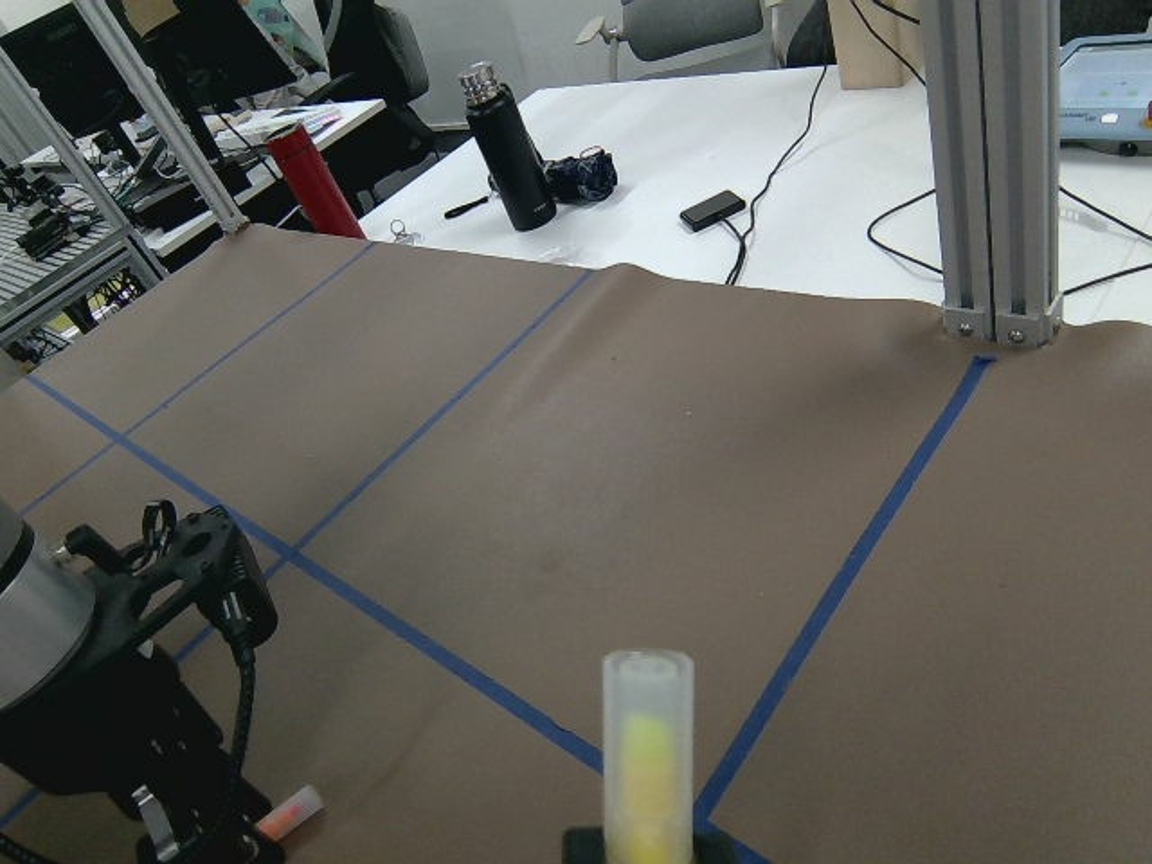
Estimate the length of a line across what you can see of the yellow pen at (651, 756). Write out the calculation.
Actual size ≈ 1.6 cm
Edges: (603, 756), (692, 756)
Apparent size = 692 - 603 = 89 px
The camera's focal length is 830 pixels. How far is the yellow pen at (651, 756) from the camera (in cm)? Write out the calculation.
Depth = focal length * actual size / apparent size = 830 * 1.6 / 89 = 14.9 cm
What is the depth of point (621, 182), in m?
1.227
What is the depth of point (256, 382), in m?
0.919
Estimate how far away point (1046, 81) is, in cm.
43.4
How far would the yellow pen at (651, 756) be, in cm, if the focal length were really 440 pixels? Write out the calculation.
Depth = focal length * actual size / apparent size = 440 * 1.6 / 89 = 7.9 cm
